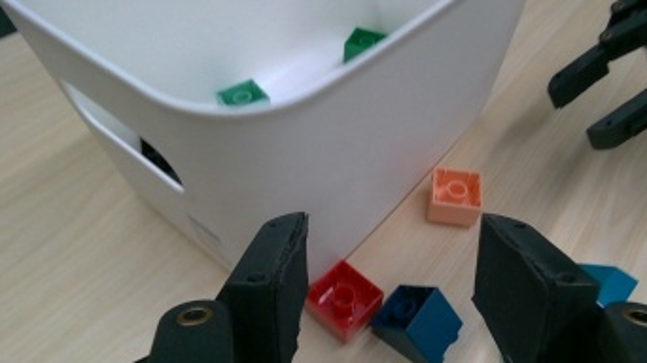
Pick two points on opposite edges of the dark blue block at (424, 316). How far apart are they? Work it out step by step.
Actual size ≈ 3.9 cm
Edge pixels: (399, 351), (441, 293)
Size in pixels = √((441 − 399)² + (351 − 293)²) = 72 px
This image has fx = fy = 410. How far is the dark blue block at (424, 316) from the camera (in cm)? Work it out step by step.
Distance from the camera = focal length × actual size ÷ size in pixels = 410 × 3.9 ÷ 72 = 22.2 cm
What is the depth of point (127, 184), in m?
0.290
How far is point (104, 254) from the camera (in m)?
0.258
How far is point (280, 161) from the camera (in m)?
0.139
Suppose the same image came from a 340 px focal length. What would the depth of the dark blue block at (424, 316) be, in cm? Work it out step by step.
Distance from the camera = focal length × actual size ÷ size in pixels = 340 × 3.9 ÷ 72 = 18.4 cm
